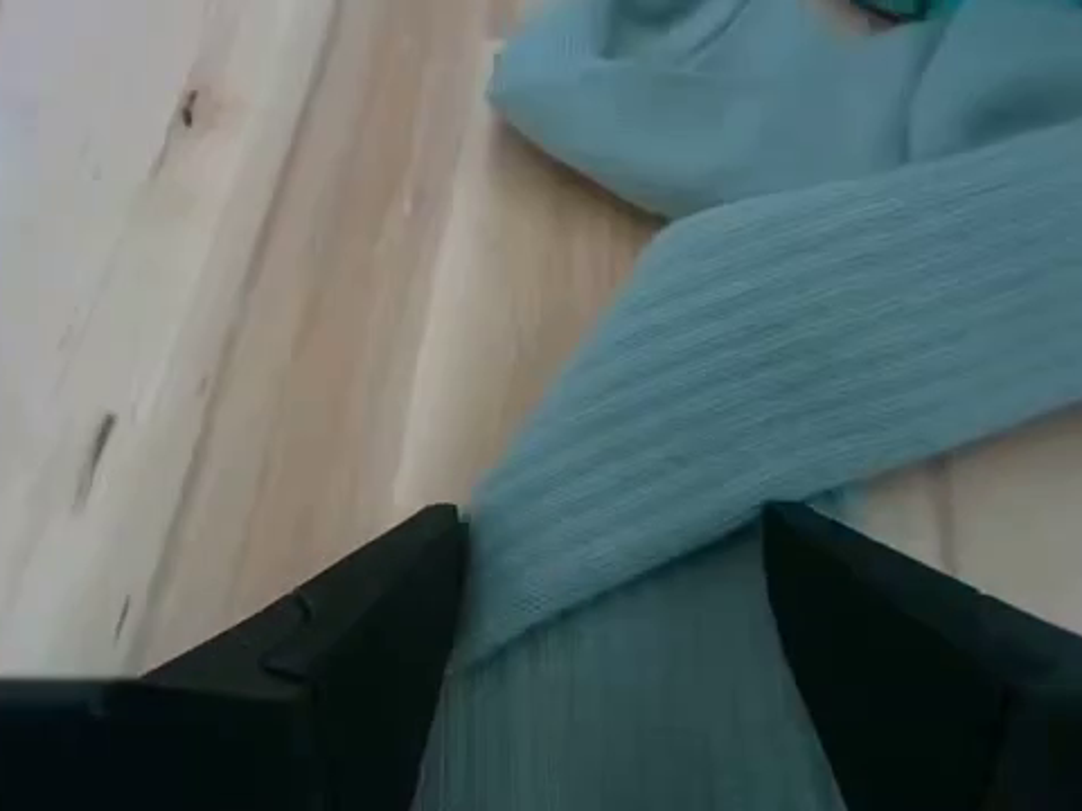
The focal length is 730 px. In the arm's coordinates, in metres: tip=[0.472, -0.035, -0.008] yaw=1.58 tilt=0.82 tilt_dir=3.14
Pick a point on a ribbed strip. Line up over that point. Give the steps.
Ribbed strip: at (614, 562)
Where the gripper would land: (615, 539)
Gap right in the picture ≈ -0.001 m
Gap up in the picture ≈ -0.006 m
Picture right, in the arm's axes = (cos(yaw), sin(yaw)) = (cos(1.58), sin(1.58)) = (-0.009, 1.000)
Picture up, in the arm's axes = (-sin(yaw), cos(yaw)) = (-1.000, -0.009)
Move = gap right × picture right + gap up × picture up = -0.001 × (-0.009, 1.000) + (-0.006) × (-1.000, -0.009) = (0.006, -0.001) m
Target = tip + move = (0.472, -0.035) + (0.006, -0.001) = (0.478, -0.036) m
Length of the move = √(0.006² + (-0.001)²) = 0.006 m
Lined up to begin with (within 0.02 m)? 0.006 < 0.02, so yes
